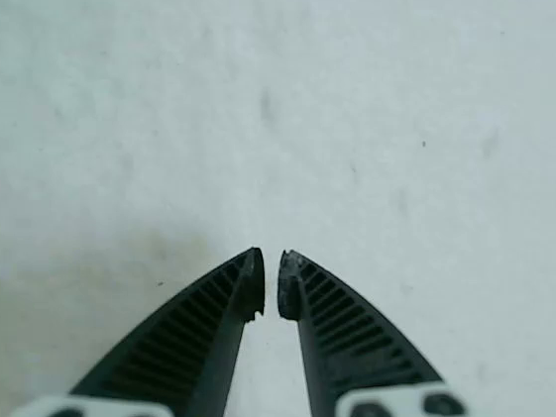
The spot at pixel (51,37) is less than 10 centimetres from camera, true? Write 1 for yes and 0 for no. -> 0
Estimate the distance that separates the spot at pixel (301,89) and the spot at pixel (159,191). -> 65 millimetres
